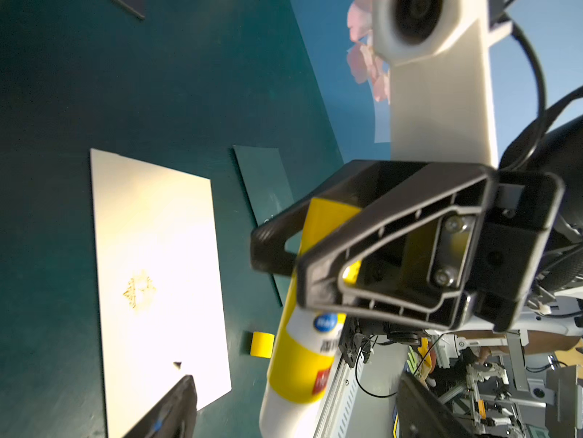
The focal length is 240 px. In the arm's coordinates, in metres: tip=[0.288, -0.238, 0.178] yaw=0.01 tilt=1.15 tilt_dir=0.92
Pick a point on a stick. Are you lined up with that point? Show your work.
Stick: at (299, 363)
Going straight down, the gripper lands at: (292, 372)
Gap right in the picture ≈ 0.002 m
Gap up in the picture ≈ 0.003 m
Picture right, in the arm's axes = (cos(yaw), sin(yaw)) = (cos(0.01), sin(0.01)) = (1.000, 0.010)
Picture up, in the arm's axes = (-sin(yaw), cos(yaw)) = (-0.010, 1.000)
Move = gap right × picture right + gap up × picture up = 0.002 × (1.000, 0.010) + 0.003 × (-0.010, 1.000) = (0.002, 0.003) m
Goal = tip + move = (0.288, -0.238) + (0.002, 0.003) = (0.290, -0.235) m
Distance to move = √(0.002² + 0.003²) = 0.004 m
Lined up (within 0.02 m)? 0.004 < 0.02, so yes
